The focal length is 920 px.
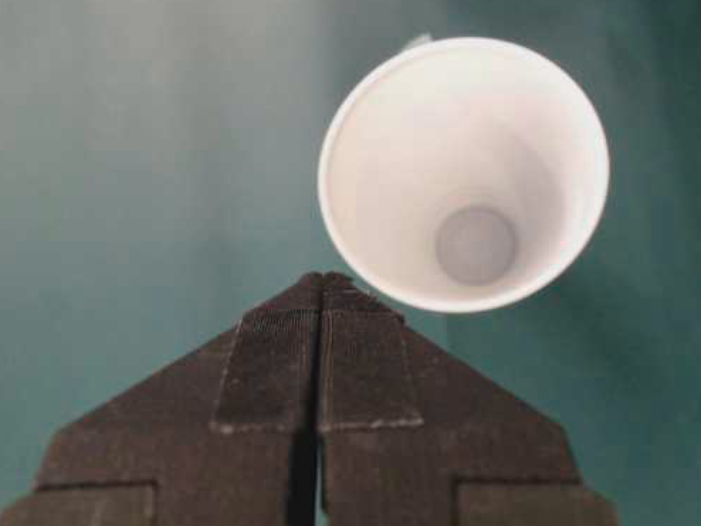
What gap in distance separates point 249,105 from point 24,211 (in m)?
0.091

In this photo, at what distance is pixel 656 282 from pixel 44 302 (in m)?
0.215

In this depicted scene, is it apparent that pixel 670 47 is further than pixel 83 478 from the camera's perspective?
Yes

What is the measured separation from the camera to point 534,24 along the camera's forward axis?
341 millimetres

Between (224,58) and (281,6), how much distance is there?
30 mm

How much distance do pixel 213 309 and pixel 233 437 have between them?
0.236m

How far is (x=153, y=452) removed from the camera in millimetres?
90

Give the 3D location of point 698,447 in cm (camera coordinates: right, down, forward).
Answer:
(11.5, 6.1, 30.2)

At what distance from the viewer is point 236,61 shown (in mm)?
348

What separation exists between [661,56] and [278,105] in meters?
0.141

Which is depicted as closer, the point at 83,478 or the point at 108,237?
the point at 83,478

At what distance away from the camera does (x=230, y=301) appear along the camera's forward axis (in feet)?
1.067

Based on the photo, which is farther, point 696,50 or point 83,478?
point 696,50

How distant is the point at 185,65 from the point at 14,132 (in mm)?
68

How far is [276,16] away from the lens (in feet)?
1.153

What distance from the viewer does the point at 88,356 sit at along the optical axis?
32.3 cm

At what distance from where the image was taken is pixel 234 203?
0.334m

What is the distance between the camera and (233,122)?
1.121ft

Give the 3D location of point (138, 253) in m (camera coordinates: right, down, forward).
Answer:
(-0.076, -0.004, 0.331)

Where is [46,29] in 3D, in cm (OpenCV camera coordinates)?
(-11.6, -8.9, 35.6)

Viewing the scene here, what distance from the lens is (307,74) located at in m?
0.344
